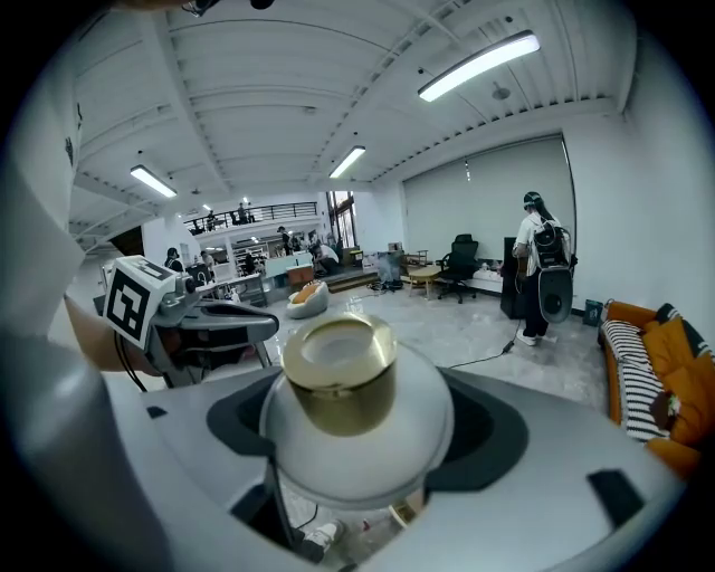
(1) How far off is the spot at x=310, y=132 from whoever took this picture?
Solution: 1998 millimeters or so.
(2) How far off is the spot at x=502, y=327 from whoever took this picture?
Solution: 1731 millimeters or so.
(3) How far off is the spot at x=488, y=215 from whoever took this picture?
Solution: 2541 millimeters or so.
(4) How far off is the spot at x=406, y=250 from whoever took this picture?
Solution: 4480 millimeters or so.
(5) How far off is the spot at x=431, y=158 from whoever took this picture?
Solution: 2911 millimeters or so.
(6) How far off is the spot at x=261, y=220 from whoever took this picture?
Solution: 8284 millimeters or so.
